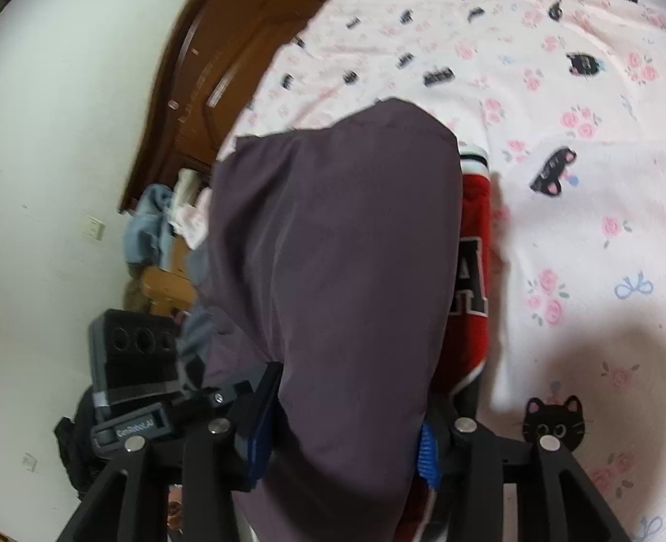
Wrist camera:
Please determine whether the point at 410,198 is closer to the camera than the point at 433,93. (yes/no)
yes
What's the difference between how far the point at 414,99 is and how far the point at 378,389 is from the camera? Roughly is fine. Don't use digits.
seventeen centimetres
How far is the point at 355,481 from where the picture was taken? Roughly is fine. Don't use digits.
seven centimetres
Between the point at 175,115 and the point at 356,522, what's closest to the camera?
the point at 356,522
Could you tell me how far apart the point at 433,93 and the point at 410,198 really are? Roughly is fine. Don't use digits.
twenty centimetres
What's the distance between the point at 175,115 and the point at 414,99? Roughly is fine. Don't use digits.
ninety-four centimetres
